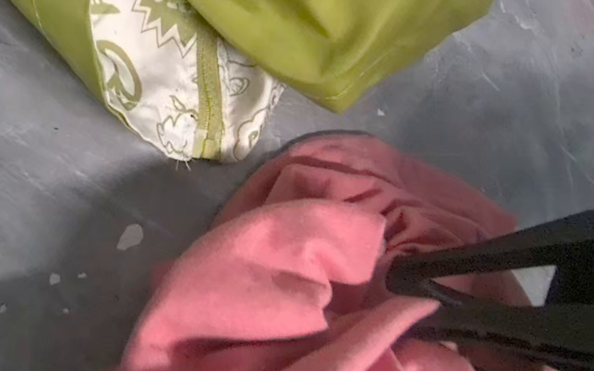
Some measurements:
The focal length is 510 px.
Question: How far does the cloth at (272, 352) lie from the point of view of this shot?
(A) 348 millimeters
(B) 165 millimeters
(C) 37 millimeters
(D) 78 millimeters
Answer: (B)

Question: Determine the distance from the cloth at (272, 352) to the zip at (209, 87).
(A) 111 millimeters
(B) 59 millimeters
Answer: (A)

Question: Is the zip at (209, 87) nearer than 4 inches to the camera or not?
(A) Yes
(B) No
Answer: (B)

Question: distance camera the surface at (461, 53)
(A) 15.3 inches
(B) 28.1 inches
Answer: (A)

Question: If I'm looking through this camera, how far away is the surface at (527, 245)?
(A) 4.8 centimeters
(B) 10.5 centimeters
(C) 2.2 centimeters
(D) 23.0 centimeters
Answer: (D)

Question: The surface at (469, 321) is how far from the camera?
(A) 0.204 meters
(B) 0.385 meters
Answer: (A)

